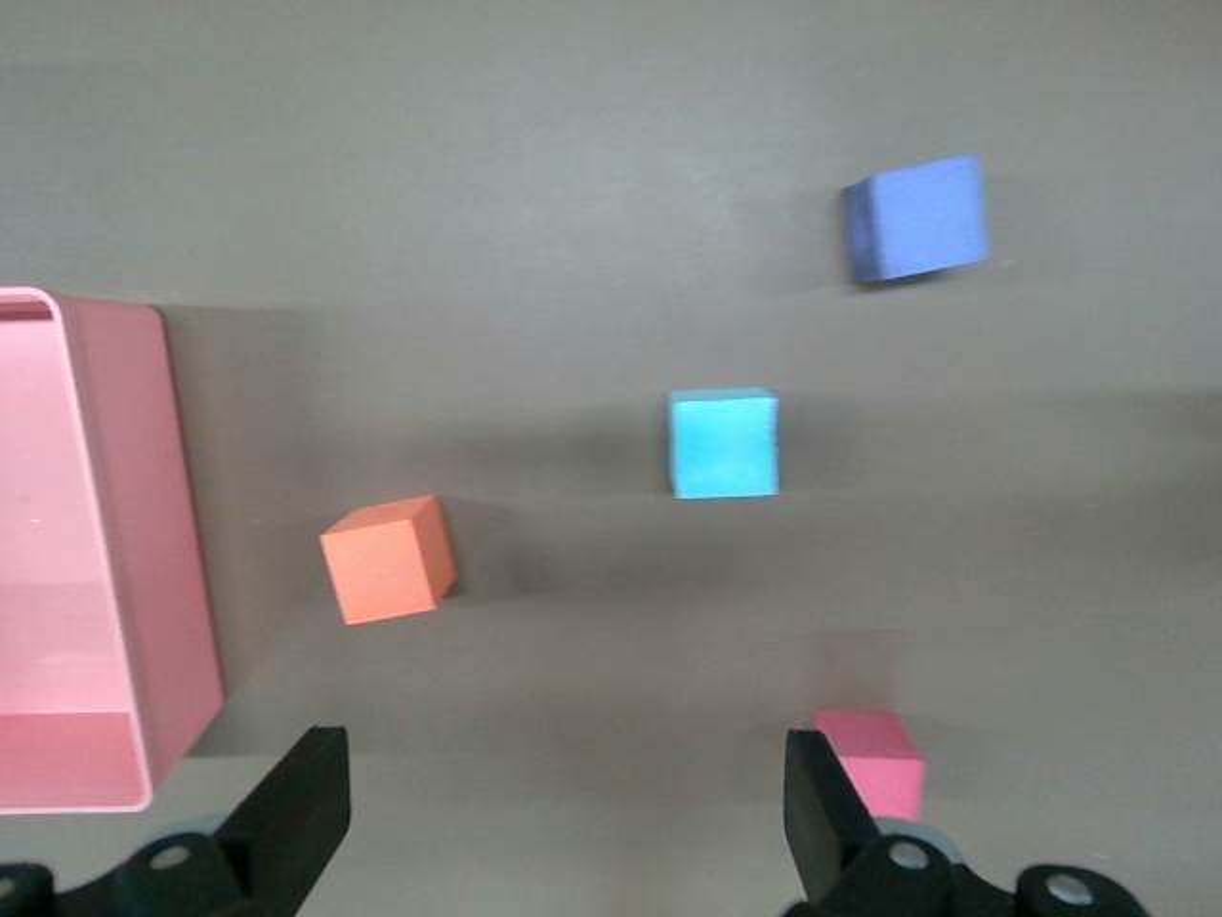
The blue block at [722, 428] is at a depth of 44.3 cm.
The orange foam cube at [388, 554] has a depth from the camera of 46.1 cm.
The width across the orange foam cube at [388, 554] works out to 8.0 cm.
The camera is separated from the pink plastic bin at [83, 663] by 54.9 cm.
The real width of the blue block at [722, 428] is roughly 6.3 cm.
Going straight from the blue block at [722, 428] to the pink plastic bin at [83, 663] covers 50.4 cm.
